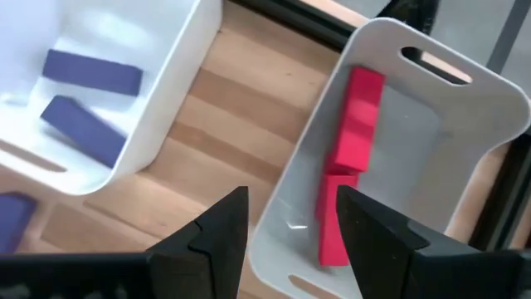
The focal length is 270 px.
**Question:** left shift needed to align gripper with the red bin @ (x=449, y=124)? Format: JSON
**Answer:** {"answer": false}

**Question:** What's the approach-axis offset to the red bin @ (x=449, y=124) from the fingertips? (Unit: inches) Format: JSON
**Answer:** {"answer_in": 5.9}

